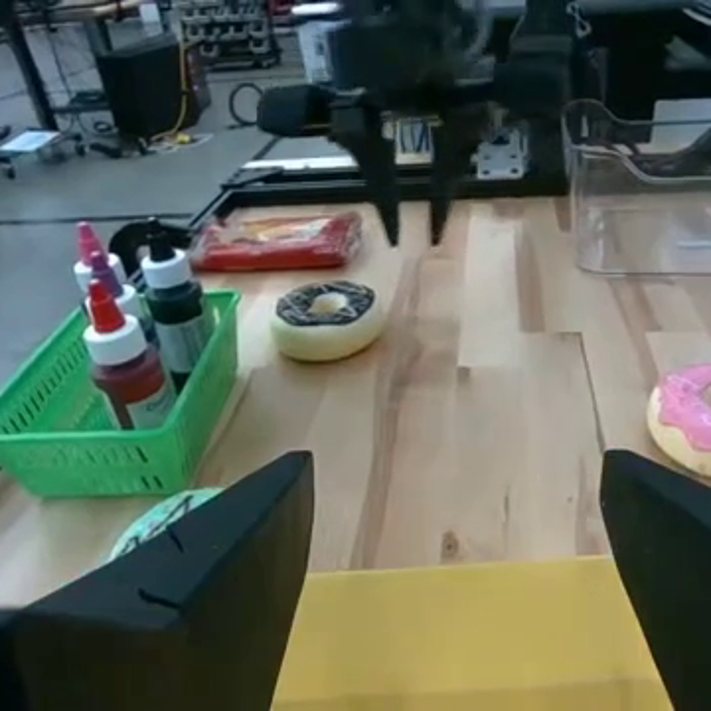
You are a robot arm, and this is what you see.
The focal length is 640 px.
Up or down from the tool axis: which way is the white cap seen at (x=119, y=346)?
down
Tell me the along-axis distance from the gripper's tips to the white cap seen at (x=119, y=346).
8.0 inches
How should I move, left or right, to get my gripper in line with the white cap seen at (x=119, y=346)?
left
